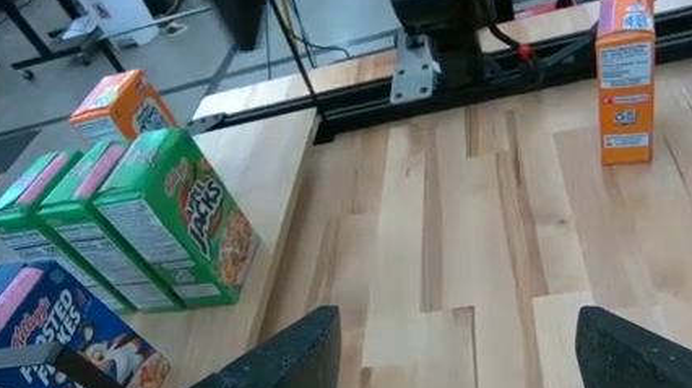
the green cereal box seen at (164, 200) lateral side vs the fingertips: left
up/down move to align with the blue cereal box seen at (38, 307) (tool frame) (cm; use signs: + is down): 8.1
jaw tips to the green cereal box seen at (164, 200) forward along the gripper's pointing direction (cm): 24.1
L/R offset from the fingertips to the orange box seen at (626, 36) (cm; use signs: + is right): 14.7
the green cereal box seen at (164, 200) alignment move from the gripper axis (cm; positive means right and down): [-17.7, 4.1]
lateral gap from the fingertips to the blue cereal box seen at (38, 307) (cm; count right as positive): -22.0
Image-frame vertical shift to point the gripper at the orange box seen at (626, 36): up
